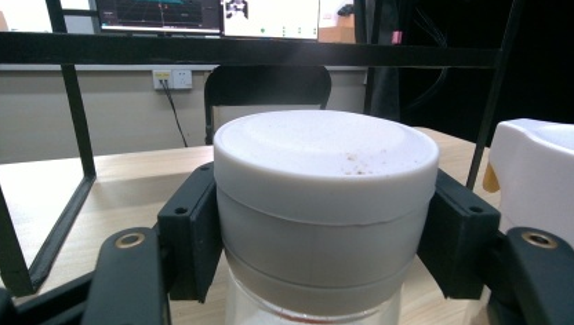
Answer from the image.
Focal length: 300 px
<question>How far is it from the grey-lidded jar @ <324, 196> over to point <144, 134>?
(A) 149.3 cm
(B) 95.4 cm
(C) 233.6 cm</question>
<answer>A</answer>
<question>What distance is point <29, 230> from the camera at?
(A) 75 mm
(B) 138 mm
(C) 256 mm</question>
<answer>C</answer>
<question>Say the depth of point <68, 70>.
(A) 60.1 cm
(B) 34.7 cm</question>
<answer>B</answer>
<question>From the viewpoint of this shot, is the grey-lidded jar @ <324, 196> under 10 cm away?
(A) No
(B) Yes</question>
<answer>B</answer>
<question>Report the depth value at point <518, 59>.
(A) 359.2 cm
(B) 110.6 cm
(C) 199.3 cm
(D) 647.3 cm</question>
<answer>B</answer>
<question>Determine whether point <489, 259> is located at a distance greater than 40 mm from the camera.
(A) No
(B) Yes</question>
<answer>B</answer>
